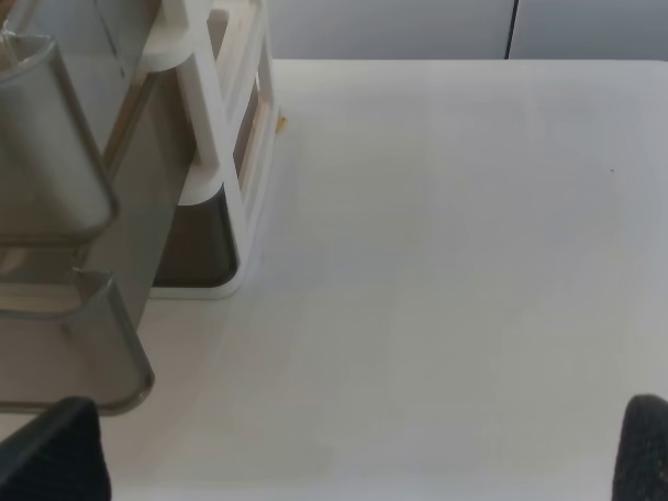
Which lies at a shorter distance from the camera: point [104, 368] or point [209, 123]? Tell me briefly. Of point [209, 123] and point [104, 368], the one nearer the lens is point [104, 368].
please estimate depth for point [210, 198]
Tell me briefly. Point [210, 198] appears at a camera distance of 40.0 centimetres.
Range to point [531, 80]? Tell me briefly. From the viewpoint of this photo, point [531, 80] is 62.9 centimetres away.
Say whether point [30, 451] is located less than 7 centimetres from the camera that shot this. no
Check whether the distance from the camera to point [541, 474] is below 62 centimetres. yes
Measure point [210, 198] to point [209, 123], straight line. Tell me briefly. The vector from point [210, 198] to point [209, 123] has a length of 5.1 centimetres.
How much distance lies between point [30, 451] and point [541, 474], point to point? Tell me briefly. Point [30, 451] and point [541, 474] sit about 33.6 centimetres from each other.
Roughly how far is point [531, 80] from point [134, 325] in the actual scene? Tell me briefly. As the crow flies, point [531, 80] to point [134, 325] is 46.7 centimetres.
